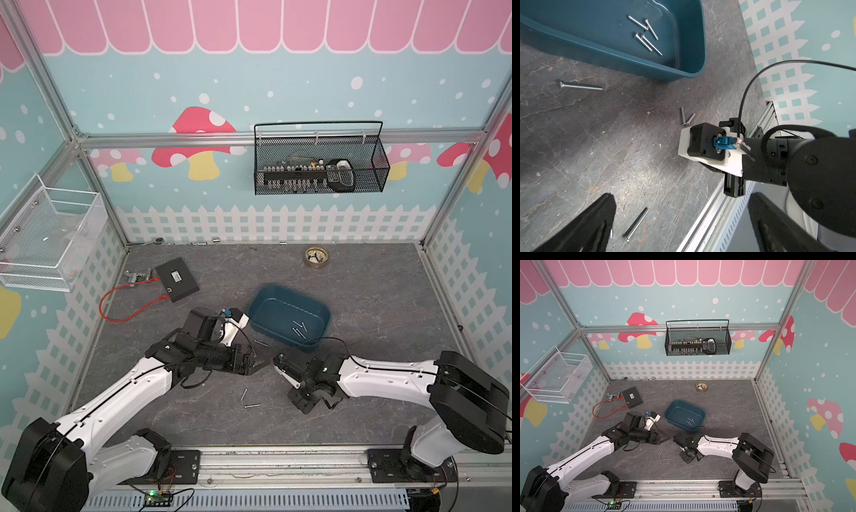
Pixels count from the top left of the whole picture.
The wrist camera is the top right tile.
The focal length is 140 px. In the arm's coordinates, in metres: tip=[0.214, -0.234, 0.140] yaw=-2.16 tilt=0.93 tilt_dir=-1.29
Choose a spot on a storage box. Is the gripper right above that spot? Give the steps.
Storage box: at (616, 59)
Where the gripper would land: (618, 177)
Error right in the picture ≈ -0.031 m
Error up in the picture ≈ 0.118 m
Picture right, in the arm's axes = (cos(yaw), sin(yaw)) = (cos(-2.16), sin(-2.16)) = (-0.556, -0.831)
Picture up, in the arm's axes = (-sin(yaw), cos(yaw)) = (0.831, -0.556)
Move = error right × picture right + error up × picture up = -0.031 × (-0.556, -0.831) + 0.118 × (0.831, -0.556) = (0.115, -0.040) m
Target = tip + move = (0.214, -0.234) + (0.115, -0.040) = (0.329, -0.274) m
Length of the move = √(0.115² + (-0.040)²) = 0.122 m
Lined up (within 0.02 m)? 0.122 ≥ 0.02, so no
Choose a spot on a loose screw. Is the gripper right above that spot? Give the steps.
Loose screw: at (636, 223)
Where the gripper would land: (618, 177)
Error right in the picture ≈ 0.029 m
Error up in the picture ≈ -0.060 m
Picture right, in the arm's axes = (cos(yaw), sin(yaw)) = (cos(-2.16), sin(-2.16)) = (-0.556, -0.831)
Picture up, in the arm's axes = (-sin(yaw), cos(yaw)) = (0.831, -0.556)
Move = error right × picture right + error up × picture up = 0.029 × (-0.556, -0.831) + (-0.060) × (0.831, -0.556) = (-0.066, 0.009) m
Target = tip + move = (0.214, -0.234) + (-0.066, 0.009) = (0.148, -0.225) m
Length of the move = √((-0.066)² + 0.009²) = 0.067 m
Lined up (within 0.02 m)? 0.067 ≥ 0.02, so no
